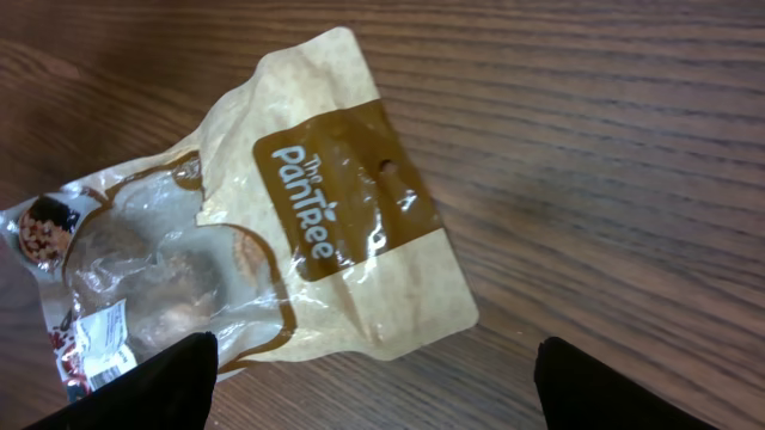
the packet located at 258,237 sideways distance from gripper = left: 5.7 cm
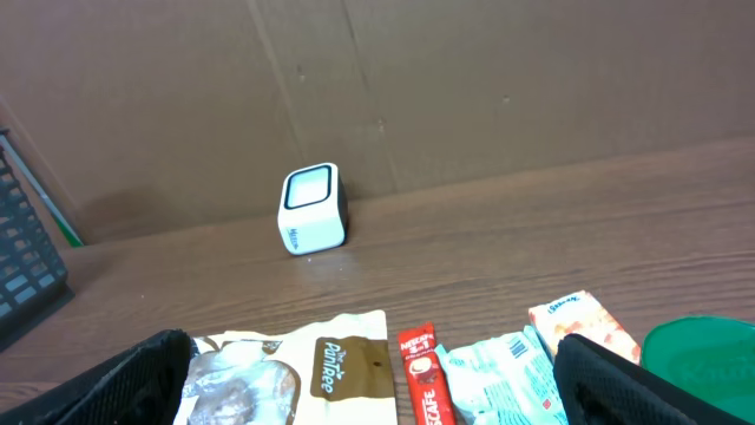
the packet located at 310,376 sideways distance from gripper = left: 5.2 cm
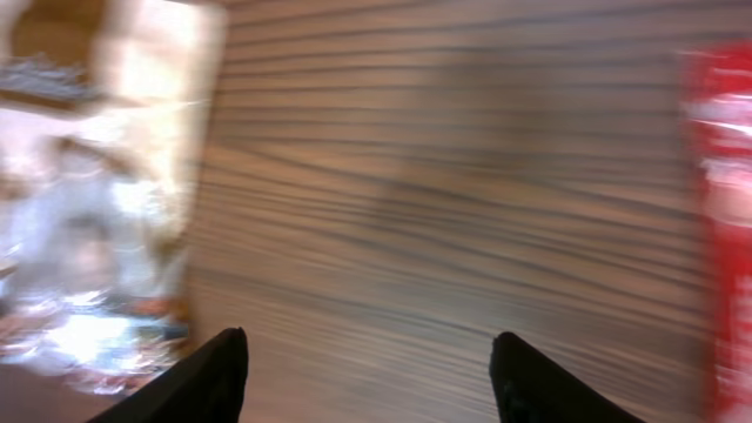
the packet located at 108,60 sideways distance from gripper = left: 12.3 cm
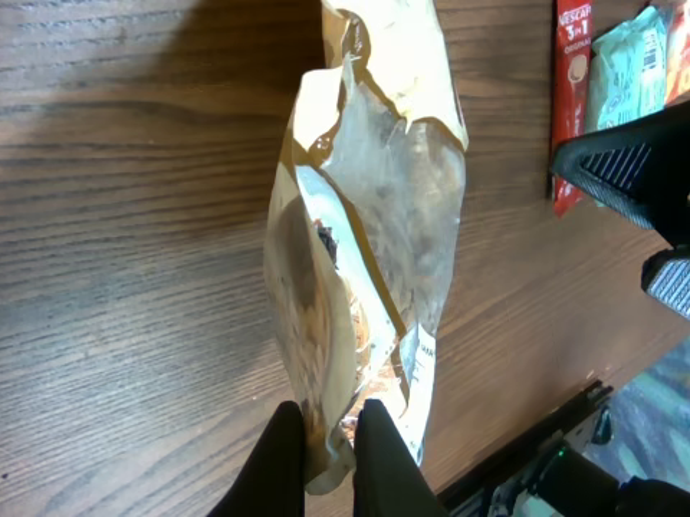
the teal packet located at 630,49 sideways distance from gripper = right: 20.2 cm
